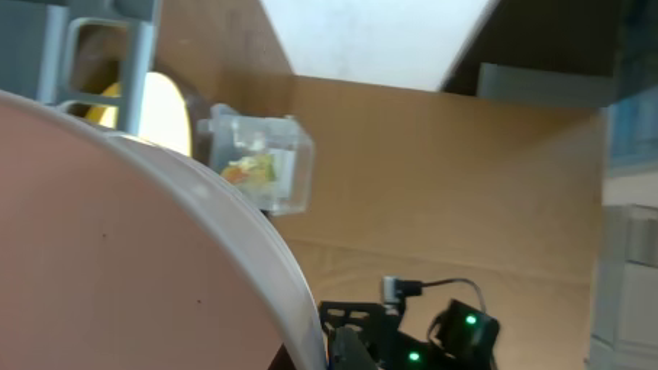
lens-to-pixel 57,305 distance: 13.1 cm
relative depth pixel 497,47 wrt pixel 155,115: 64.7 cm
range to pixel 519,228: 113.7 cm
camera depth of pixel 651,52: 204.2 cm
